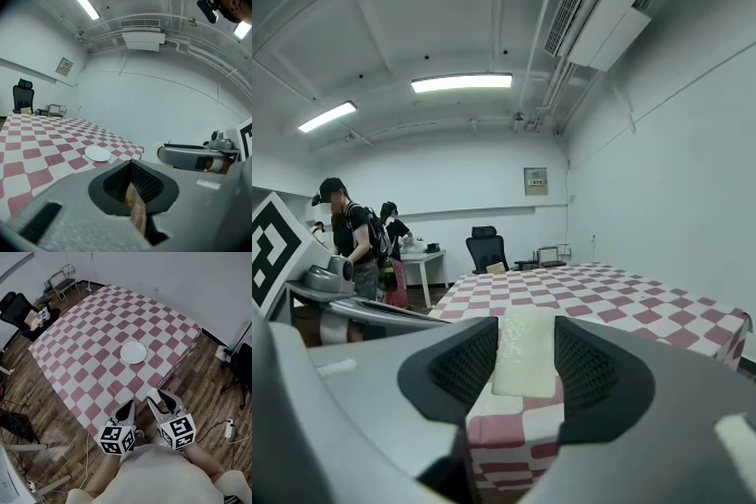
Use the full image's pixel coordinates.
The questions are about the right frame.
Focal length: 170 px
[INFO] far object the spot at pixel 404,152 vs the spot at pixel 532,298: The spot at pixel 404,152
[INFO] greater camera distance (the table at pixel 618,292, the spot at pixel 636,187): The spot at pixel 636,187
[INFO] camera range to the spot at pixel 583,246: 264.4 centimeters
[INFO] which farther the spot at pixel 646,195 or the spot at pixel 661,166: The spot at pixel 646,195
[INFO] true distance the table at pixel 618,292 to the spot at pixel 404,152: 388.2 centimeters
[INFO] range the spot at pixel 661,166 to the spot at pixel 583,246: 177.1 centimeters
